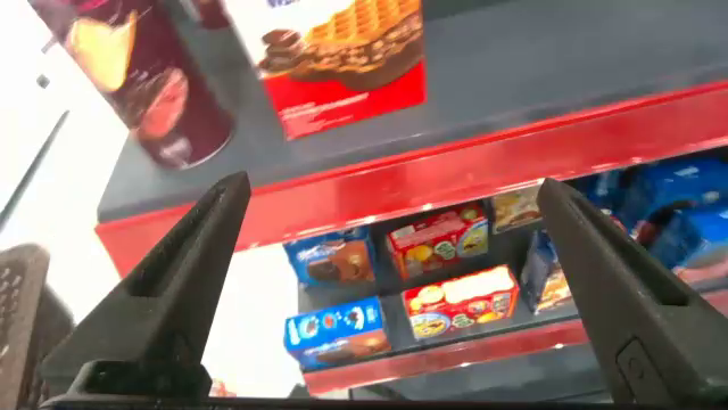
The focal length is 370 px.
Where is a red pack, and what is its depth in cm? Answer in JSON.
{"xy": [428, 245], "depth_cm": 56.2}
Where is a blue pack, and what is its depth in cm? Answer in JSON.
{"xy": [334, 335], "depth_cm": 49.6}
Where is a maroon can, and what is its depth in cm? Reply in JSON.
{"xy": [117, 34], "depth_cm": 18.8}
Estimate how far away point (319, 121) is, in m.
0.24
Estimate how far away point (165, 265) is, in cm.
8.7
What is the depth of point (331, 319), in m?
0.51
